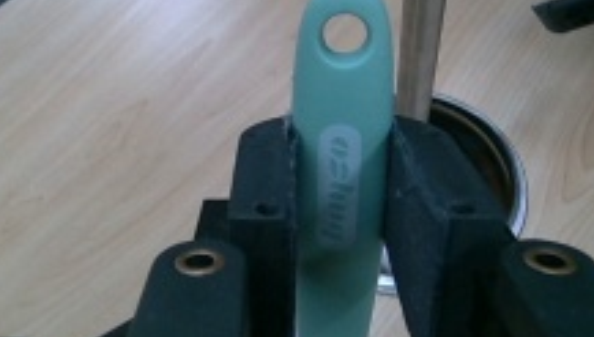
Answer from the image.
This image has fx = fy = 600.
Give the pixel coordinates of the spatula handle.
=> <340, 121>
how far is it the tape at <179, 162> to point <428, 242>
Use a full sentence.
=> No tape in view, so I can't say.
how far is it point <387, 297> to point <113, 190>
Use a full sentence.
=> Between point <387, 297> and point <113, 190>, the distance is 18.8 centimeters.
